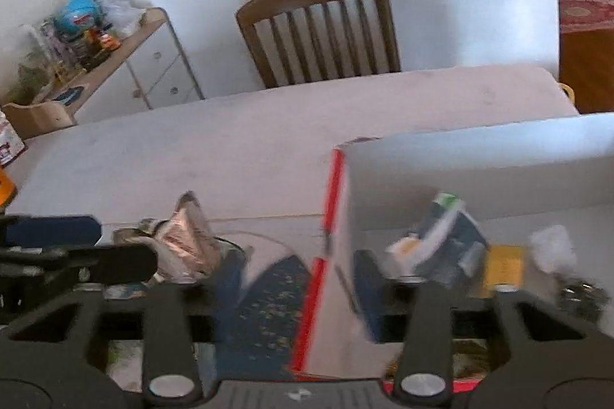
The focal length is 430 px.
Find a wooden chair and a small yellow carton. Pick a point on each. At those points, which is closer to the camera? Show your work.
Wooden chair: at (320, 34), depth ≈ 126.2 cm
Small yellow carton: at (506, 268), depth ≈ 30.6 cm
Comparison: 30.6 < 126.2
Closer: small yellow carton
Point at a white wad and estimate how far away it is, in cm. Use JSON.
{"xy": [552, 246], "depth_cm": 31.3}
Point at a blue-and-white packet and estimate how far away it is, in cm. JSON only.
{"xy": [446, 240], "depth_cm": 33.5}
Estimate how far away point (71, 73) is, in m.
1.18
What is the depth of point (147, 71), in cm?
125.3
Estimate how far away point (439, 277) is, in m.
0.31
